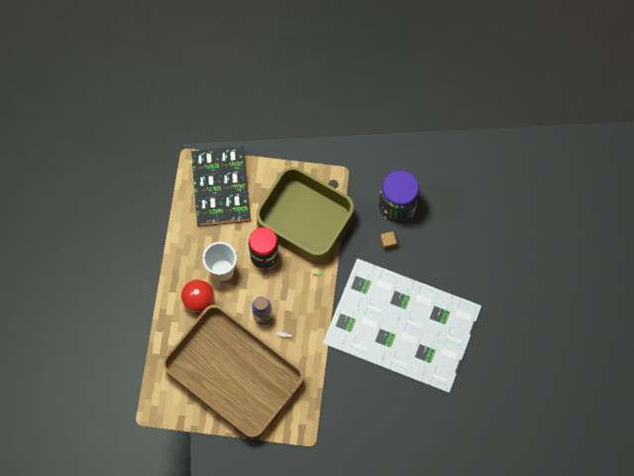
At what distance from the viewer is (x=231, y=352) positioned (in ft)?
9.26

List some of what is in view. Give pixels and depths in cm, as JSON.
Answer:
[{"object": "tray", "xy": [233, 372], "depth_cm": 280.8}]

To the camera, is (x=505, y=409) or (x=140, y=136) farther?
(x=140, y=136)

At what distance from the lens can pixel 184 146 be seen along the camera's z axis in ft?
9.78

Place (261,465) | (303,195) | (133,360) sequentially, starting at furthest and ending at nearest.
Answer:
(133,360) → (303,195) → (261,465)

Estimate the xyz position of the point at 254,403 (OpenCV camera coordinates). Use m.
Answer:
(-0.137, 0.359, 2.787)

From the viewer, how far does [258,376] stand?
2806 mm

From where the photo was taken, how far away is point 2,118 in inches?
148.20

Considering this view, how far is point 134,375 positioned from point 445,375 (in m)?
1.07

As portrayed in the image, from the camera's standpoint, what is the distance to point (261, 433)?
8.969 ft

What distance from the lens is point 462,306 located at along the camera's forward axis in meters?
2.86

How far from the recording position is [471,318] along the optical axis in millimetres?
2850

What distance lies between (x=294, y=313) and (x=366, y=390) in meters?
0.23

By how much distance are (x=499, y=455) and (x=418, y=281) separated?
0.42 m

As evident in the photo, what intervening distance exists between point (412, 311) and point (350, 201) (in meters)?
0.28

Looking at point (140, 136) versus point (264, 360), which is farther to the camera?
point (140, 136)

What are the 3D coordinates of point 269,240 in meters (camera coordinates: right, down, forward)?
(-0.102, 0.005, 2.781)

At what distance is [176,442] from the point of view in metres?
3.47
